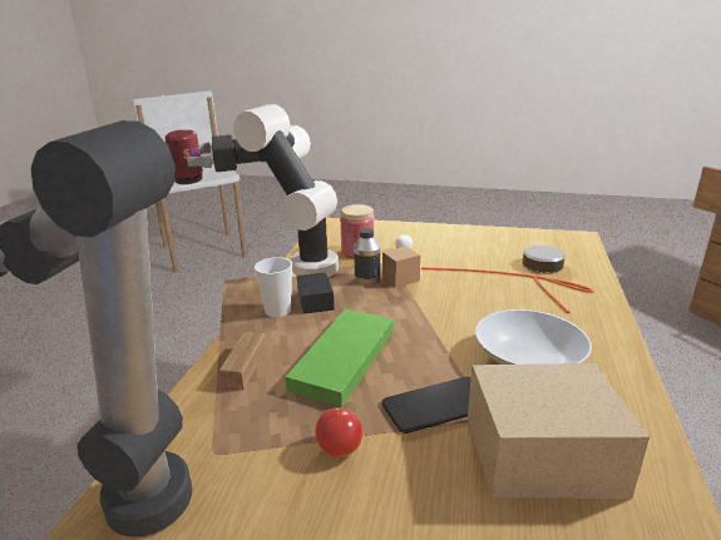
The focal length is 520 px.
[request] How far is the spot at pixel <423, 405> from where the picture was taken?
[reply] Relative to the camera, the spot at pixel <423, 405> sits at a depth of 30.8 inches.
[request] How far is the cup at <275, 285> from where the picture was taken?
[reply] Relative to the camera, the cup at <275, 285> sits at a depth of 38.8 inches.
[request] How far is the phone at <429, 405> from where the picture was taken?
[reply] Relative to the camera, the phone at <429, 405> sits at a depth of 30.8 inches.
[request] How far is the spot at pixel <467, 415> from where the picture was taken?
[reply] Relative to the camera, the spot at pixel <467, 415> sits at a depth of 30.3 inches.
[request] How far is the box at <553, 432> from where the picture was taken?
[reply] Relative to the camera, the box at <553, 432> sits at a depth of 24.1 inches.
